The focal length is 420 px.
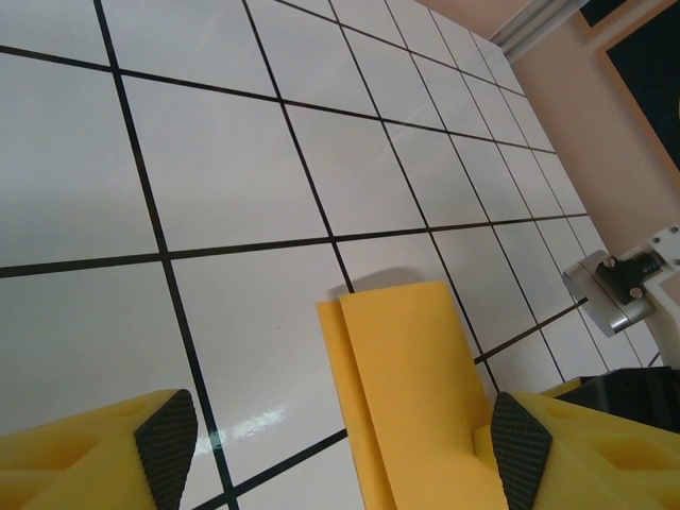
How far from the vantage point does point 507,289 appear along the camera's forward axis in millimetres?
356

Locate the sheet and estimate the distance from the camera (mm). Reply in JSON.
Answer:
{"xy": [408, 393], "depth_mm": 222}

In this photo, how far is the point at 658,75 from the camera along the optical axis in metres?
0.548

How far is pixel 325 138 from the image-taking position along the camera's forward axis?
28.6 centimetres

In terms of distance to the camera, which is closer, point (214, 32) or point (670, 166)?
point (214, 32)

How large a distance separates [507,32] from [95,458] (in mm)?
761

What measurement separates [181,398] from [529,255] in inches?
15.53

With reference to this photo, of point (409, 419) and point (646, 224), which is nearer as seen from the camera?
point (409, 419)

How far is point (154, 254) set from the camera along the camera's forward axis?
180 millimetres

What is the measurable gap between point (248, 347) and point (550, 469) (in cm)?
14.1

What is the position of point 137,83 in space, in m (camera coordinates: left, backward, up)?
(0.101, -0.210, 0.088)

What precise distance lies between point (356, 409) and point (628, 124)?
0.593 meters

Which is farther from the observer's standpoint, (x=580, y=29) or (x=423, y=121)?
(x=580, y=29)

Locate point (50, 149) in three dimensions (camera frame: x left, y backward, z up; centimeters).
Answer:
(11.8, -17.1, 4.4)

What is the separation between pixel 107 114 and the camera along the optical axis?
0.633ft

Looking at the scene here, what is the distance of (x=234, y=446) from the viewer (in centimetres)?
16.8

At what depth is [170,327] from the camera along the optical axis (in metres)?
0.171

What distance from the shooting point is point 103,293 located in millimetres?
161
